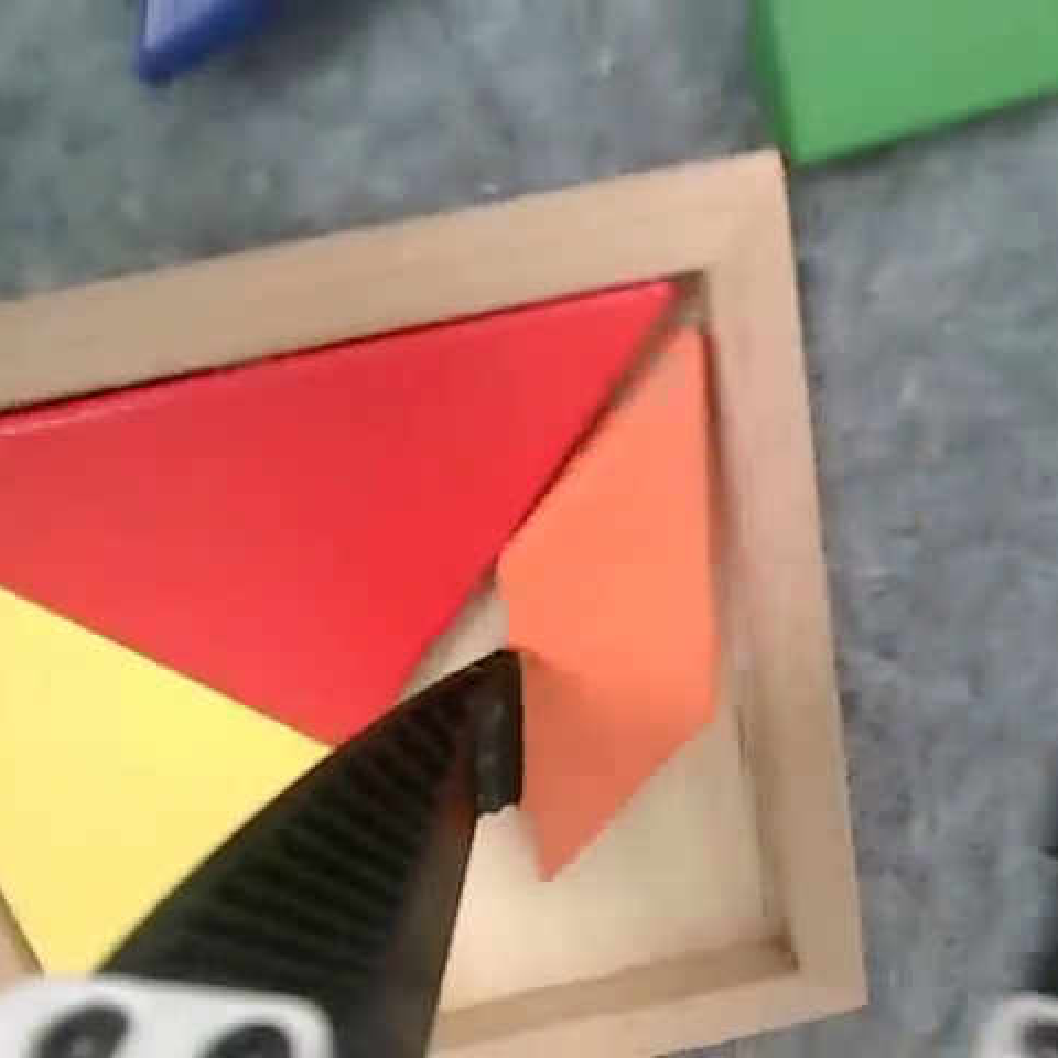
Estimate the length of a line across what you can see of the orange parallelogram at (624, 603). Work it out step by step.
Physical span ≈ 2.8 cm
Edges: (507, 607), (714, 600)
Apparent span = sqrt((714 - 507)^2 + (607 - 600)^2) = 207 px
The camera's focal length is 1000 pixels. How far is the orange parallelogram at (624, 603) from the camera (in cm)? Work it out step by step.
Distance = focal length * physical span / apparent span = 1000 * 2.8 / 207 = 13.5 cm
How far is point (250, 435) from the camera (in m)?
0.119
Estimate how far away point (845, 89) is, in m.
0.112
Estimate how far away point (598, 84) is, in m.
0.119
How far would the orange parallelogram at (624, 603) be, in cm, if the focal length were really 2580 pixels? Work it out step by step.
Distance = focal length * physical span / apparent span = 2580 * 2.8 / 207 = 34.9 cm
